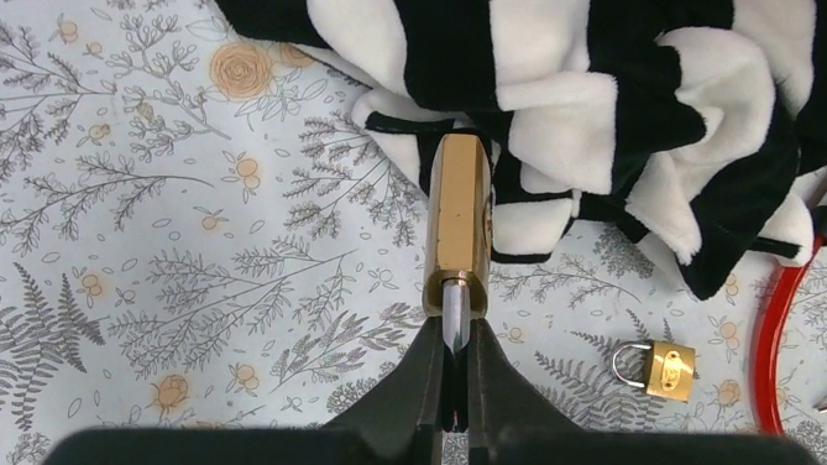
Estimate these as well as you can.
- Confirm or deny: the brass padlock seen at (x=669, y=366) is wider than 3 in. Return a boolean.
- False
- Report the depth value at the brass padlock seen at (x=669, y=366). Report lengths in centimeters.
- 35.8 cm.
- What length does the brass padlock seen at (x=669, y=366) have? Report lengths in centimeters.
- 5.4 cm.
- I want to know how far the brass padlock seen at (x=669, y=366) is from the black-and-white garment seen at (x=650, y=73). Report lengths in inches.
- 7.6 in.
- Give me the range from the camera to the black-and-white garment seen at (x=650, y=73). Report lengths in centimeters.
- 27.9 cm.
